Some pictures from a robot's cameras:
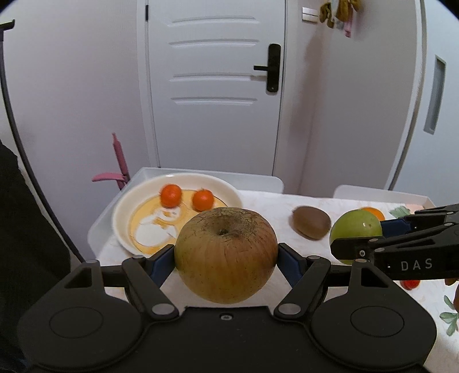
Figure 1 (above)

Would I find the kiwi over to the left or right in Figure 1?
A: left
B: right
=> B
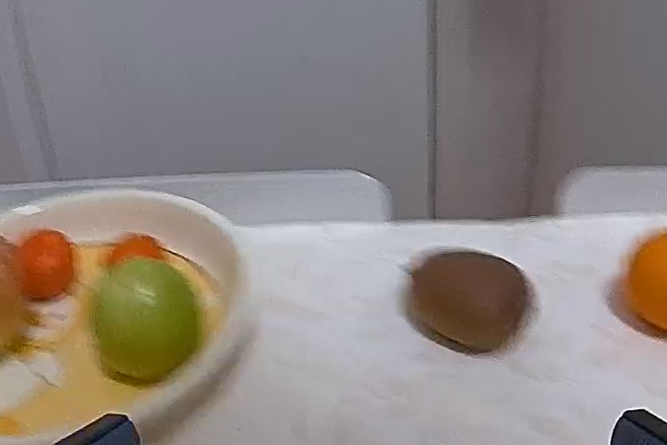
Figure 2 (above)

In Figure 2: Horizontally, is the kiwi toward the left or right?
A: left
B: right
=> B
